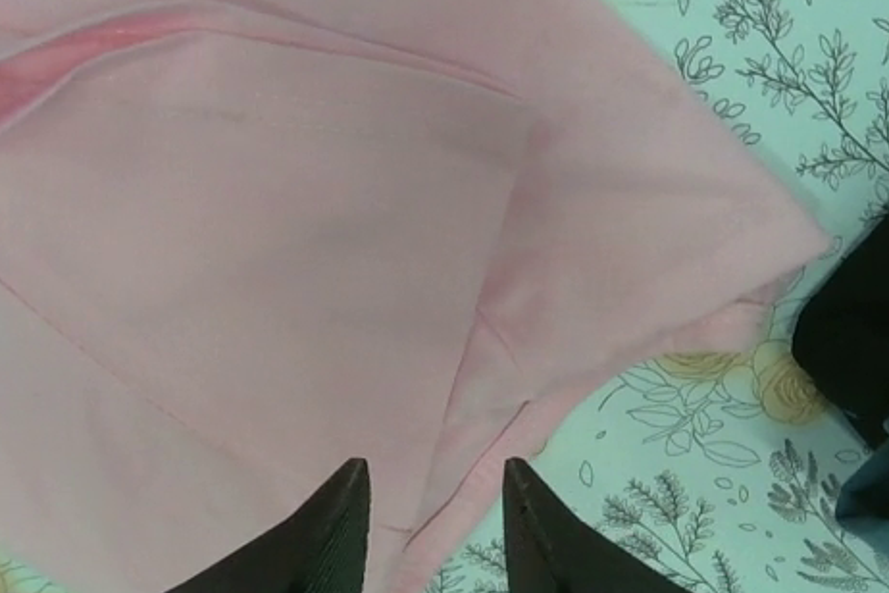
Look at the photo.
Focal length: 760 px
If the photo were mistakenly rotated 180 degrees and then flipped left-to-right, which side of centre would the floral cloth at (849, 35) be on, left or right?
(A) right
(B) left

A

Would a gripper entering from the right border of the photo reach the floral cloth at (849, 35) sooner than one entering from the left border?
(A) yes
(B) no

A

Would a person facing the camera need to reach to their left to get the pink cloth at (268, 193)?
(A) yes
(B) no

B

